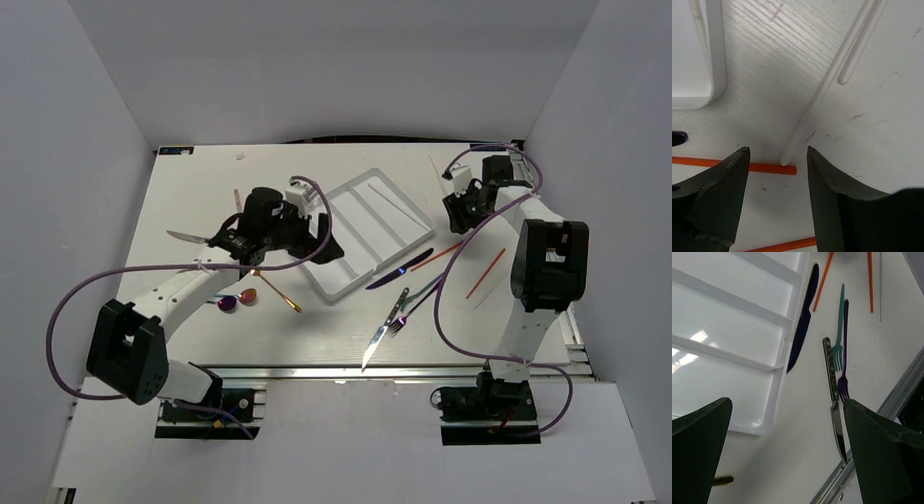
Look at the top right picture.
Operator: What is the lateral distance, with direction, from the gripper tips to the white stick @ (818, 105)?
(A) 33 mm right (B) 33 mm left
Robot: A
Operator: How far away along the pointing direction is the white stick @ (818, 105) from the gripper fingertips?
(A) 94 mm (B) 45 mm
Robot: B
